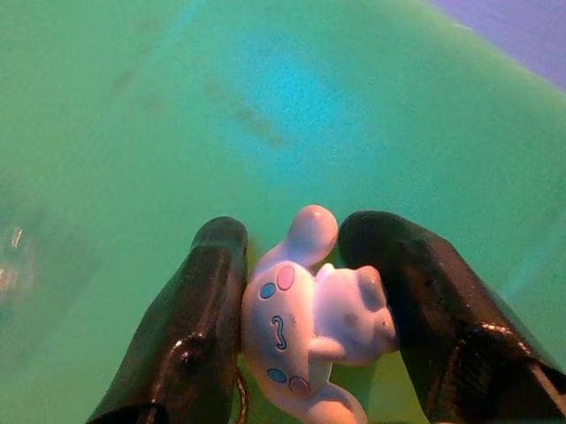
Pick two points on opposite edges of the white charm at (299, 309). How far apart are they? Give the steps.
Real size ≈ 3.5 cm
Endpoints: (247, 289), (395, 347)
Size in the image = √((395 - 247)² + (347 - 289)²) = 159 px
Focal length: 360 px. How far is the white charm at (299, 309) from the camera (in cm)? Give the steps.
Distance from the camera = focal length × real size / size in the image = 360 × 3.5 / 159 = 7.9 cm
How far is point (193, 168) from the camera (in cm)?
11.8
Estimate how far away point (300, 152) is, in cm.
11.6
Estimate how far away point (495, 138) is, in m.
0.110
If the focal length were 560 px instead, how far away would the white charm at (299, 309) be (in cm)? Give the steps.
Distance from the camera = focal length × real size / size in the image = 560 × 3.5 / 159 = 12.3 cm
